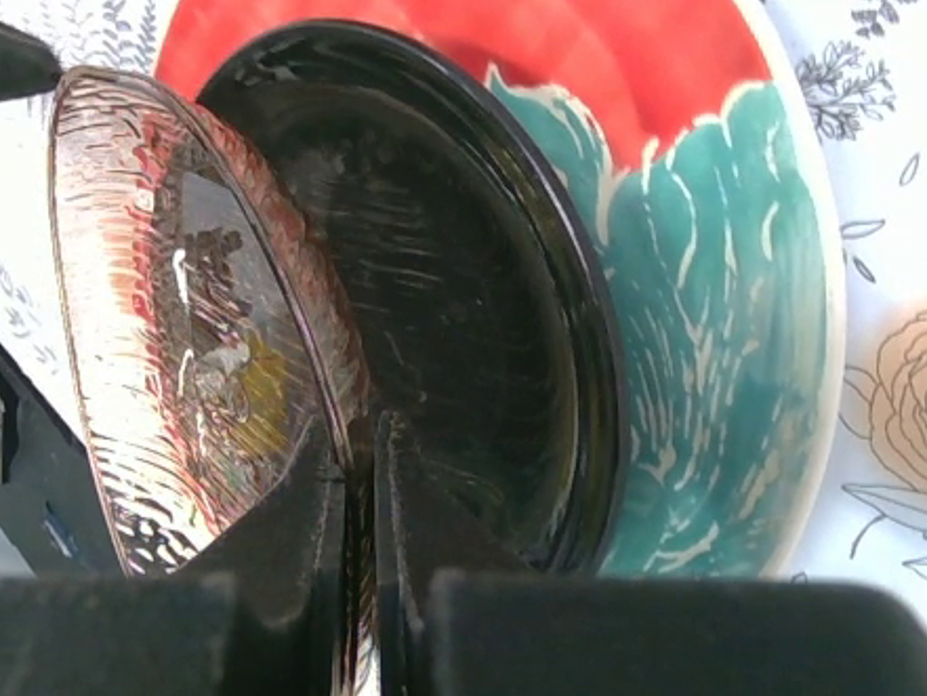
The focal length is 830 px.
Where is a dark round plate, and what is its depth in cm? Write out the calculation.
Location: (444, 219)
Endpoints: (308, 21), (607, 528)
Size in pixels = √((607 − 308)² + (528 − 21)²) = 589 px
Actual size ≈ 11.6 cm
Depth = focal length × actual size / size in pixels = 830 × 11.6 / 589 = 16.3 cm
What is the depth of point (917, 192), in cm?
14.5
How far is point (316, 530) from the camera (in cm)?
9.1
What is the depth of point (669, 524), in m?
0.170
